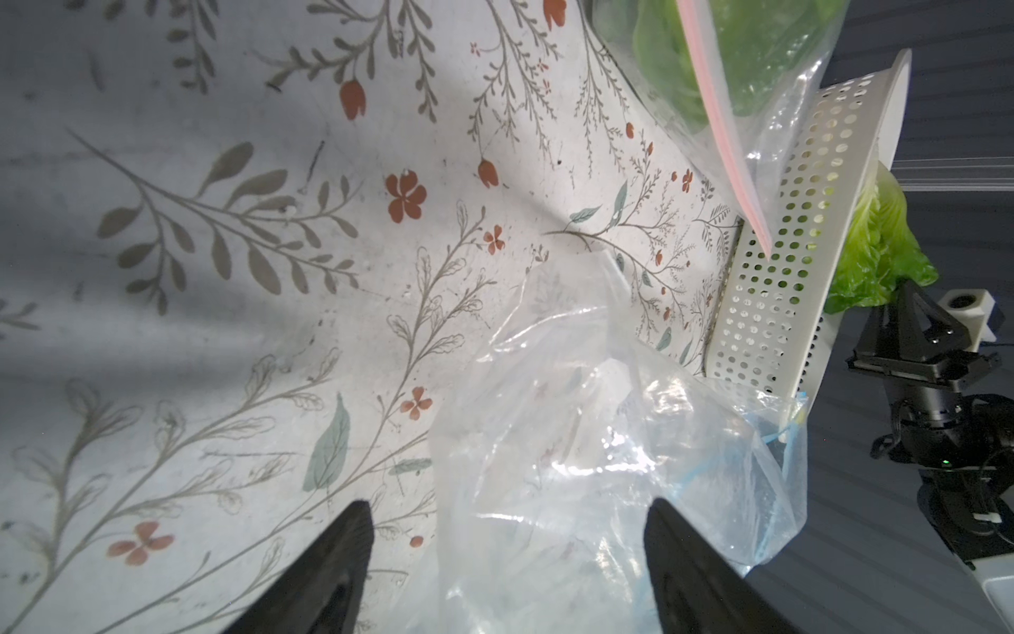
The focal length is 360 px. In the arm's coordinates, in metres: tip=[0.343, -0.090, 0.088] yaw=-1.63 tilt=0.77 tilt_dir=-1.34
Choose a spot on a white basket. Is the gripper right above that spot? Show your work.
White basket: pixel (772, 335)
Where the gripper would land: (390, 413)
Offset right in the picture: about 0.346 m
Offset up in the picture: about -0.033 m (as if seen from straight overhead; perspective puts the point's pixel above the landing spot)
Picture right, in the arm's axes = (cos(yaw), sin(yaw)) = (cos(-1.63), sin(-1.63)) = (-0.059, -0.998)
Picture up, in the arm's axes = (-sin(yaw), cos(yaw)) = (0.998, -0.059)
Move = offset right * picture right + offset up * picture up = 0.346 * (-0.059, -0.998) + (-0.033) * (0.998, -0.059) = (-0.053, -0.343) m
Goal = tip + move = (0.343, -0.090) + (-0.053, -0.343) = (0.290, -0.433) m
Distance to move = sqrt((-0.053)^2 + (-0.343)^2) = 0.347 m
Lined up (within 0.02 m)? 0.347 >= 0.02, so no
